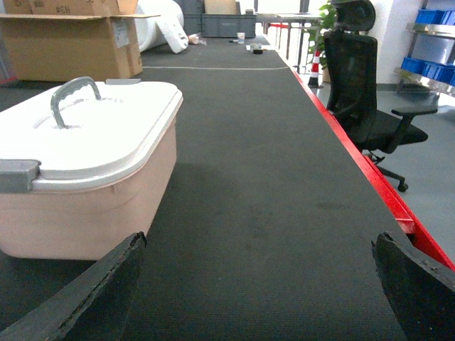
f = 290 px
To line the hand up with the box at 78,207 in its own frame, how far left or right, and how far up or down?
left by 0.169m and down by 0.102m
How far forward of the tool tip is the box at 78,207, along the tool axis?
0.157m
